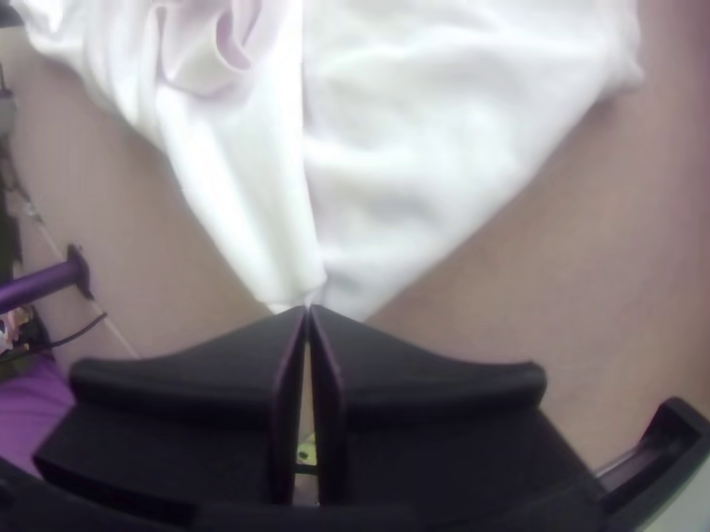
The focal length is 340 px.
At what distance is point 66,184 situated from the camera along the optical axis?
250 millimetres

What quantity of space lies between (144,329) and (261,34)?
264 millimetres

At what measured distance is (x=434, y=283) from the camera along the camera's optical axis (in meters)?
0.160

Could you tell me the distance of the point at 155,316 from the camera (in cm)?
25.0

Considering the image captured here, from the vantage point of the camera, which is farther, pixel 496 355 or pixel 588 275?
pixel 496 355

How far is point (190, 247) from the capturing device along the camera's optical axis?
0.678 ft

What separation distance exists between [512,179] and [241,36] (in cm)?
14.9

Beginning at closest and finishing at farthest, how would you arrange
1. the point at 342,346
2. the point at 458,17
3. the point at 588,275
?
the point at 342,346
the point at 458,17
the point at 588,275

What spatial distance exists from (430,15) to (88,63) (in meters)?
0.245

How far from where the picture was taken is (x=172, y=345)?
9.98 inches

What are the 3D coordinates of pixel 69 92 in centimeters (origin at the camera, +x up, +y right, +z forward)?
(16.4, -27.6, 20.9)

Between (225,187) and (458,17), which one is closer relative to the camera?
(458,17)

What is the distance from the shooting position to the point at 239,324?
0.214 metres

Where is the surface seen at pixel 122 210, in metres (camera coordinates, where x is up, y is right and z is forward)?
(0.041, -0.185, 0.223)

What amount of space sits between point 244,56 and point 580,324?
217 mm

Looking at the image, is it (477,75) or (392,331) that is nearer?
(477,75)

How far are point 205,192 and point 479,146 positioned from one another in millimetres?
124

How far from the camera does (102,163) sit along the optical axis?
0.216 m

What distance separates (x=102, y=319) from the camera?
0.297 meters

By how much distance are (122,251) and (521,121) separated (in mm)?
297

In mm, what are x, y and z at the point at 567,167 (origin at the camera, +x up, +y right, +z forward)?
(39, 95, 123)

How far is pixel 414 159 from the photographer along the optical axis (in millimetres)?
136

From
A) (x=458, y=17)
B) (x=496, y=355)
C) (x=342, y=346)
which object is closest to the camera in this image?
(x=342, y=346)
